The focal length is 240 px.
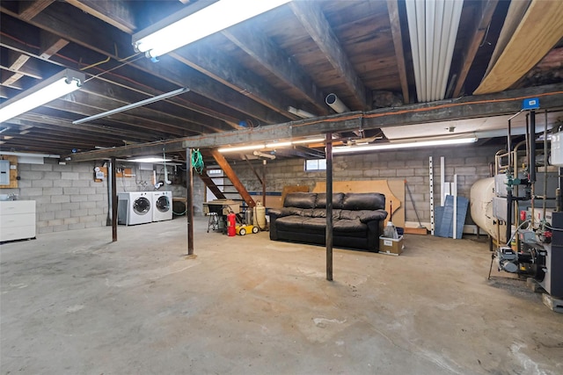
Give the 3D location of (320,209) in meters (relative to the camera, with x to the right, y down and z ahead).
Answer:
(0.89, 0.50, 5.50)

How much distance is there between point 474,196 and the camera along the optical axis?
4.80m

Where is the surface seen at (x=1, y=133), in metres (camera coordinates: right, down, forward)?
(-4.63, -0.89, 3.99)

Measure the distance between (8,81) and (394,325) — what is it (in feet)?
12.7

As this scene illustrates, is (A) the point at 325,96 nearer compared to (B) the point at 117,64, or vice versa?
(B) the point at 117,64

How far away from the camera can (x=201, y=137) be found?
4.14 meters

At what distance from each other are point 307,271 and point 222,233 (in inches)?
127

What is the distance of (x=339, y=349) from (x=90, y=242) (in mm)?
5646

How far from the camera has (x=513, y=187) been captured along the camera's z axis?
3.12m

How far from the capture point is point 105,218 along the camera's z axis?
7.44 metres

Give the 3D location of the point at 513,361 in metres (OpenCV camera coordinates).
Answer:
(1.58, 1.18, 1.64)

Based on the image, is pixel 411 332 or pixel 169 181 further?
pixel 169 181

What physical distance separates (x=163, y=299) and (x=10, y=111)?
8.12 feet

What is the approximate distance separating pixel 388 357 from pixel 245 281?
1.78 metres

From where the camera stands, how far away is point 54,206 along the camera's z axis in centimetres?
645

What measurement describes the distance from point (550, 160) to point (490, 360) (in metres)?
2.15

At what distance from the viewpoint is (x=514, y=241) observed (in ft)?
10.7

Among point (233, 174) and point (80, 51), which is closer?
point (80, 51)

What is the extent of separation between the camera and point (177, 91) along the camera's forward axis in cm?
230

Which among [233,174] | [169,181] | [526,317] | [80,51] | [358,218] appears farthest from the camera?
[169,181]

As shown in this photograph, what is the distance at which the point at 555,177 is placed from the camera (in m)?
2.99

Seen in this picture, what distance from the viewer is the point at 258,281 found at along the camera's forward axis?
3.00 metres

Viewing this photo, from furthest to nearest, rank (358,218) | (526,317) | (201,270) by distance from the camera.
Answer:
(358,218)
(201,270)
(526,317)
